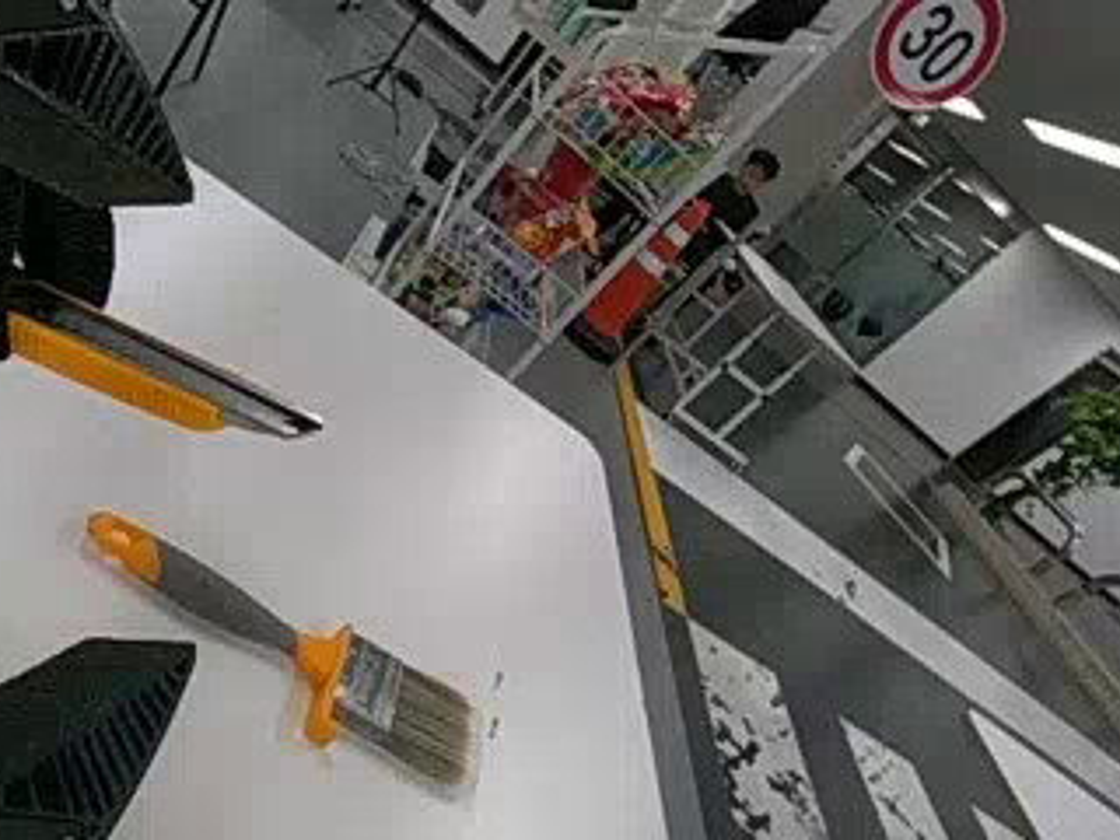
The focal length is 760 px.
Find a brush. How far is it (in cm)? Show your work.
Position in the image: (383, 705)
Opposite edges: (122, 566), (475, 767)
Apparent size = √((475 − 122)² + (767 − 566)²) = 406 px
Actual size ≈ 20.9 cm
Depth = focal length × actual size / apparent size = 760 × 20.9 / 406 = 39.1 cm
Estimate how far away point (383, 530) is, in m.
0.514
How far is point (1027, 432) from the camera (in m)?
7.389
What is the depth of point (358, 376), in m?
0.633
